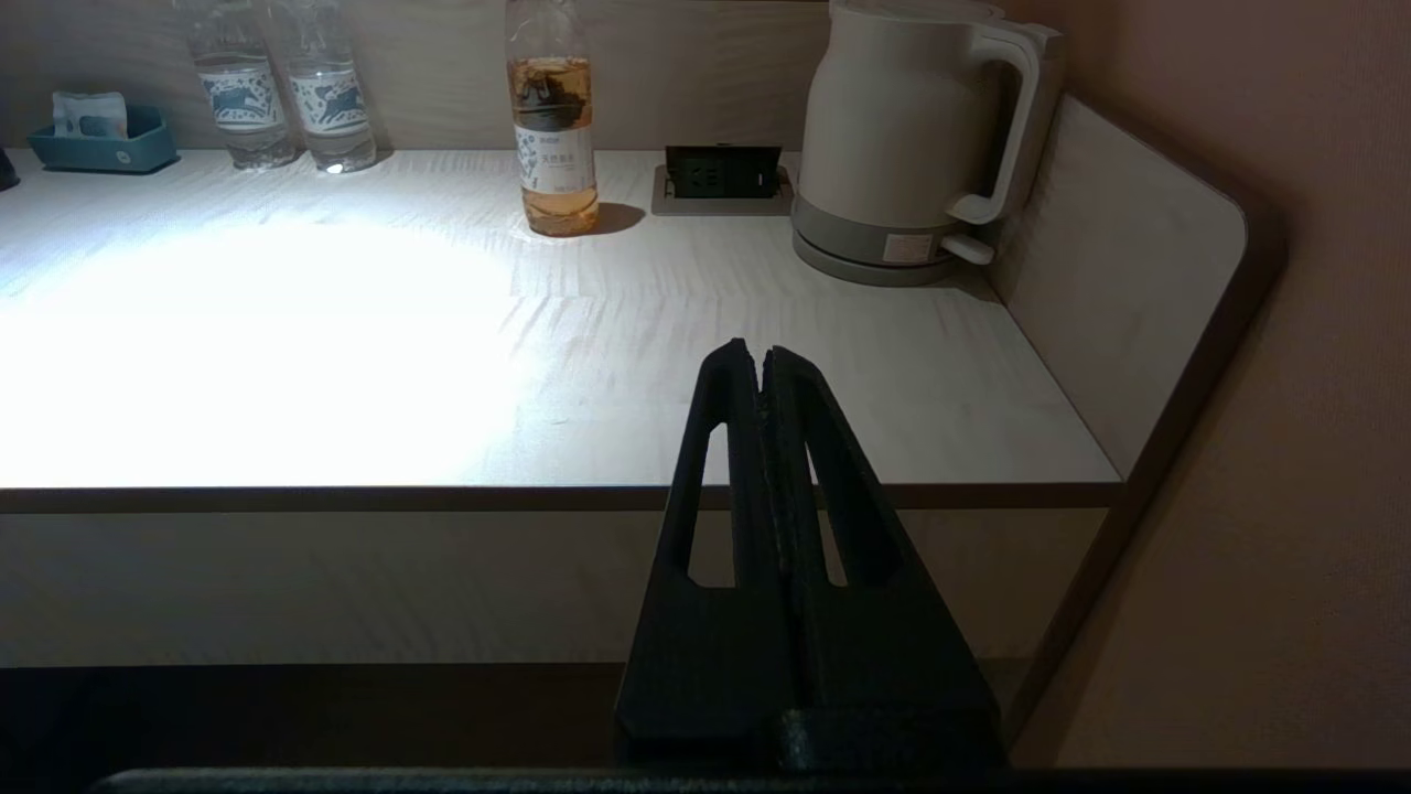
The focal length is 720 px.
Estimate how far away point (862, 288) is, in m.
0.551
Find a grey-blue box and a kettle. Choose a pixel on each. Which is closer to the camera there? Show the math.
Grey-blue box: pixel (135, 156), depth: about 70.8 cm
Kettle: pixel (904, 95), depth: about 47.6 cm
Compare the depths: 47.6 < 70.8
Closer to the camera: kettle
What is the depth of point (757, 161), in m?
0.695
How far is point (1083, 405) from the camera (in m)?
0.436
